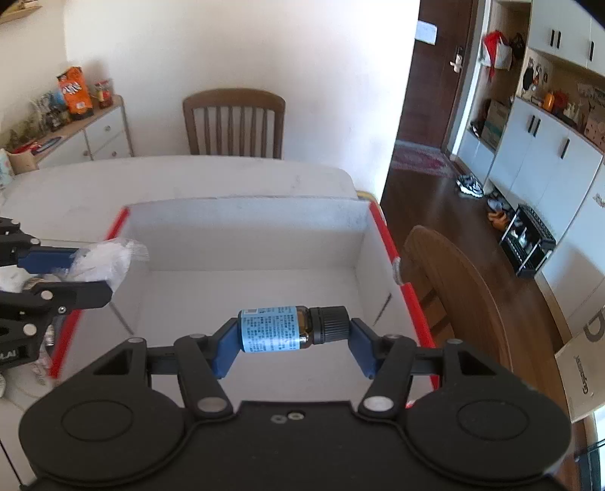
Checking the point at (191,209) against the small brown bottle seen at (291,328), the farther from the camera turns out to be the point at (191,209).
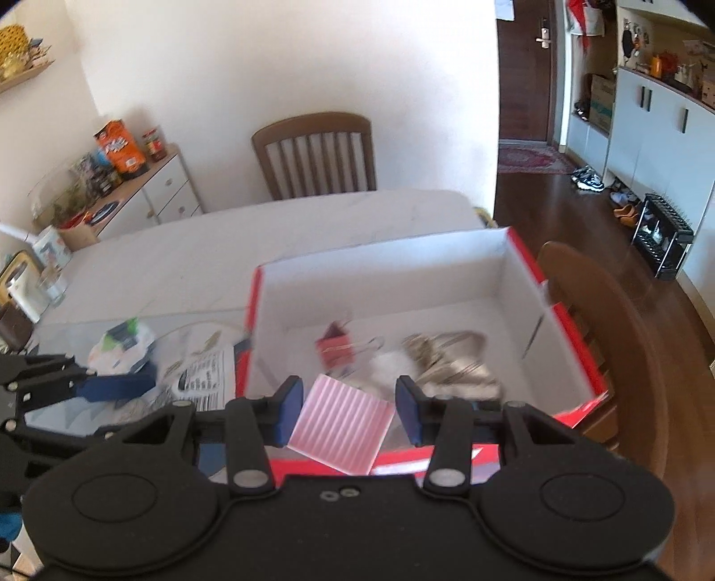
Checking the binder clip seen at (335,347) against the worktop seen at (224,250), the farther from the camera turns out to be the worktop.
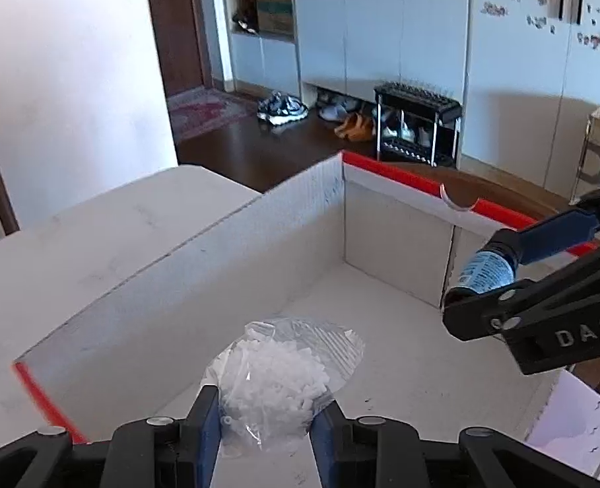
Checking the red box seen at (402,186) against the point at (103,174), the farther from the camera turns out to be the point at (103,174).
